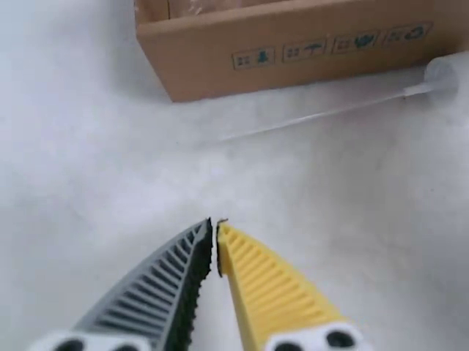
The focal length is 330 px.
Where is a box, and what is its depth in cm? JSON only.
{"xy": [293, 39], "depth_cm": 17.3}
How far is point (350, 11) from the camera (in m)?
0.16
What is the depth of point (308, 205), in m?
0.20
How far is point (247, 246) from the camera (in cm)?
11.9
